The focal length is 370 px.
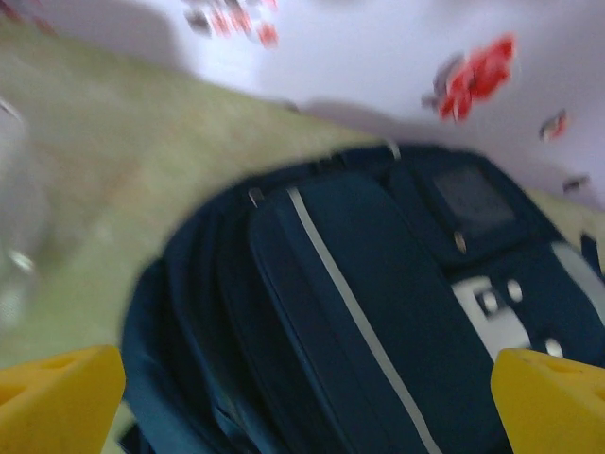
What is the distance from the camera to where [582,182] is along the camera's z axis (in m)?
0.595

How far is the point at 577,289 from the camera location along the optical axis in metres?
0.373

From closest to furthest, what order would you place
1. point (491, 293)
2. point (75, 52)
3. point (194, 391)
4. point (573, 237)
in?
point (194, 391) → point (491, 293) → point (75, 52) → point (573, 237)

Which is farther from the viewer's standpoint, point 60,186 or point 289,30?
point 289,30

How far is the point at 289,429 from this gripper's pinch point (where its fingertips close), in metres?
0.157

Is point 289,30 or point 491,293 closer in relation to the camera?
point 491,293

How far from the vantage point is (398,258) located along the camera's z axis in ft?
1.061

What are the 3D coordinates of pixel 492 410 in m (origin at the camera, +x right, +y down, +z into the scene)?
(0.141, 0.137, 0.274)

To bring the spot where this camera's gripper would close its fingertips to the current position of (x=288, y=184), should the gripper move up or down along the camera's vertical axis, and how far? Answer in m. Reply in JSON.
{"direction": "up", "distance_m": 0.067}

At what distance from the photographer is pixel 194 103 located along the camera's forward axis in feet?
1.379

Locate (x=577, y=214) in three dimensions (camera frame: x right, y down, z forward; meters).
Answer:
(0.443, -0.020, 0.593)

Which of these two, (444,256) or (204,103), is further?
(204,103)

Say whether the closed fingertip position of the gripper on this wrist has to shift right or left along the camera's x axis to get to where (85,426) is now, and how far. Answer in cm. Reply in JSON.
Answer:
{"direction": "left", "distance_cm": 4.8}

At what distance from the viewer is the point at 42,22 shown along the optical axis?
15.55 inches

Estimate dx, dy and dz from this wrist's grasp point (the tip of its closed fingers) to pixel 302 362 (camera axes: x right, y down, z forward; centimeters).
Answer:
(-0.1, 5.9, 14.8)

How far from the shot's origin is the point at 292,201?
0.313m

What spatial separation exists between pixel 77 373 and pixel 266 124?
0.397 metres

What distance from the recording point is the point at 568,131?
51.6cm

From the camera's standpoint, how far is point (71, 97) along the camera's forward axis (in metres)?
0.363

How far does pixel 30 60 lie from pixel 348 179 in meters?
0.342

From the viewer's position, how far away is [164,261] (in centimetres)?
25.2

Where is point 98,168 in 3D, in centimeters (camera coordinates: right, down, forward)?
(-18.2, -5.2, 33.0)

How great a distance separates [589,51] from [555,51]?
0.040 meters

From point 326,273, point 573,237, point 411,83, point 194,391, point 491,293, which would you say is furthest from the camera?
point 573,237

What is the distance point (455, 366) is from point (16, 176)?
32.3 cm

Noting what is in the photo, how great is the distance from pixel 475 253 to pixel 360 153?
0.159 m

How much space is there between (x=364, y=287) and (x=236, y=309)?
0.102 metres
